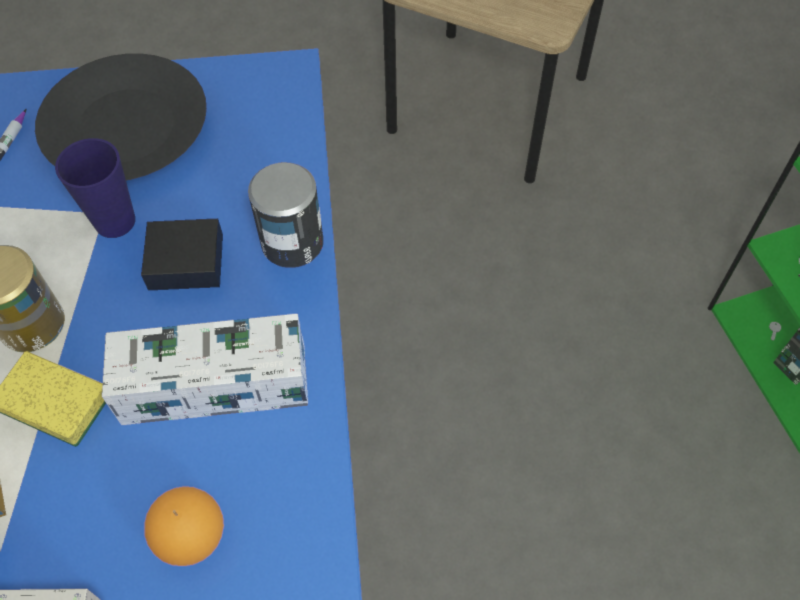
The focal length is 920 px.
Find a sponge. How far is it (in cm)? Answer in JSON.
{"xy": [51, 398], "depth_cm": 95.7}
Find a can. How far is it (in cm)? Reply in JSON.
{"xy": [286, 214], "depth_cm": 97.9}
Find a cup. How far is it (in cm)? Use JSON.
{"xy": [103, 196], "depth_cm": 101.7}
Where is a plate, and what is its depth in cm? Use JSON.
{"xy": [125, 110], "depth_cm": 119.4}
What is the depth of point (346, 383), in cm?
200.2
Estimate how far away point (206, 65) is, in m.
1.239
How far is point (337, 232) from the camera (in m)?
2.207
